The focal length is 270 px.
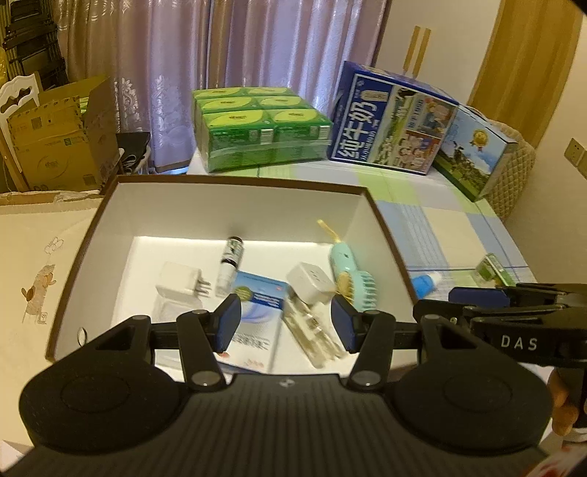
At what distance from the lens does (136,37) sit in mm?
1005

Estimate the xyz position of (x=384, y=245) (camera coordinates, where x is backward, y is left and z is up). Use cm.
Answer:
(-31.5, -11.7, -1.5)

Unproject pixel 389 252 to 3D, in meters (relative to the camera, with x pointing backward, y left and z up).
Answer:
(-0.303, -0.119, -0.023)

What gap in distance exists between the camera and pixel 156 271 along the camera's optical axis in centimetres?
34.9

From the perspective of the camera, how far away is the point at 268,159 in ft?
1.788

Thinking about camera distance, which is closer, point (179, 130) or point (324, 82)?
point (324, 82)

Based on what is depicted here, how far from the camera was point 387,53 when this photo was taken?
1101mm

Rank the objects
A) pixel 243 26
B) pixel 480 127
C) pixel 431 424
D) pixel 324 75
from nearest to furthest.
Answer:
1. pixel 431 424
2. pixel 480 127
3. pixel 243 26
4. pixel 324 75

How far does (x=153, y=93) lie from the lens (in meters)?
1.283

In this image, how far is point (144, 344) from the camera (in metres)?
0.072

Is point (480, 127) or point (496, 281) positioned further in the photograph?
point (480, 127)

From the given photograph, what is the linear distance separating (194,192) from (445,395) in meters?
0.339

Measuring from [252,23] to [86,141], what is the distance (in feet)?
3.145

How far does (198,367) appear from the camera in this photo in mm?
64

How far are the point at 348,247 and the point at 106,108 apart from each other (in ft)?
3.456

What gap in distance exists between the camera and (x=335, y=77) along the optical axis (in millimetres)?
1328

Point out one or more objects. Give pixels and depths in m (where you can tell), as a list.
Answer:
- white plug adapter (182,284): 0.315 m
- white cube socket (310,283): 0.318 m
- blue-and-white carton (259,306): 0.299 m
- small dark-capped bottle (230,262): 0.359 m
- mint handheld fan (349,268)
- clear vial pack (312,332)

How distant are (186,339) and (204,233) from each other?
32.8 cm
